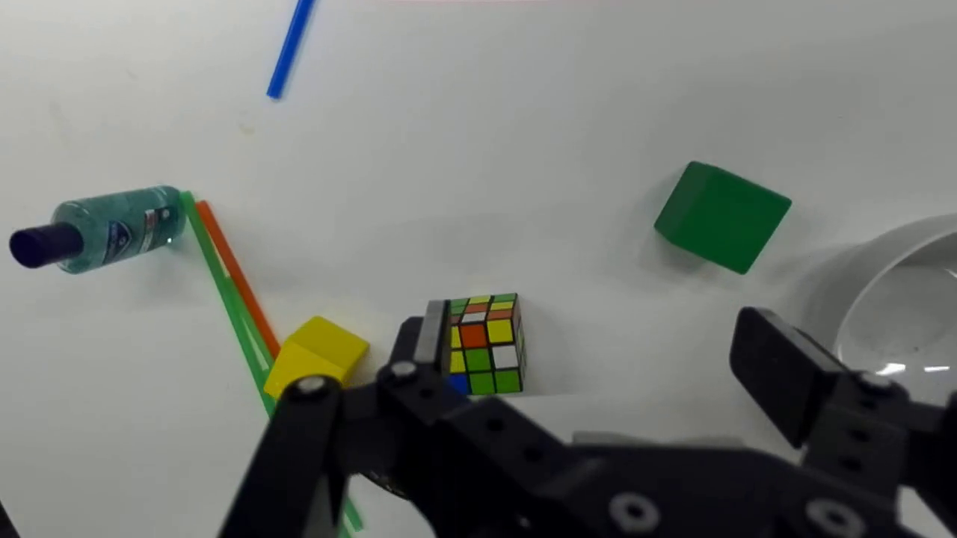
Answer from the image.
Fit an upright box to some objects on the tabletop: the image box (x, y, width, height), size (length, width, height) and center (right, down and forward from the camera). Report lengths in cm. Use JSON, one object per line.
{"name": "green cube", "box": [654, 161, 138, 113], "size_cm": [5.5, 5.0, 5.2], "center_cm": [14.7, -3.5, 34.3]}
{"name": "teal bottle", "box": [10, 186, 176, 88], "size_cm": [4.2, 3.5, 11.0], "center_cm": [-23.6, -2.8, 36.0]}

